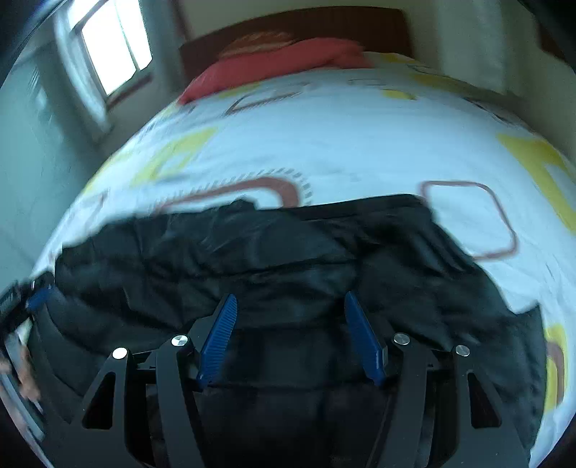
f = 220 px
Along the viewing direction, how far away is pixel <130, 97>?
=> About 1.195 meters.
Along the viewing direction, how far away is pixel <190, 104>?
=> About 0.769 meters.
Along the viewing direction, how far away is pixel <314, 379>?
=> About 0.105 meters.
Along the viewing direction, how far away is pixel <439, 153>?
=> About 0.227 meters.
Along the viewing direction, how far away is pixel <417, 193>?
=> About 0.189 meters.
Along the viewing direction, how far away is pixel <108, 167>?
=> About 0.531 meters.
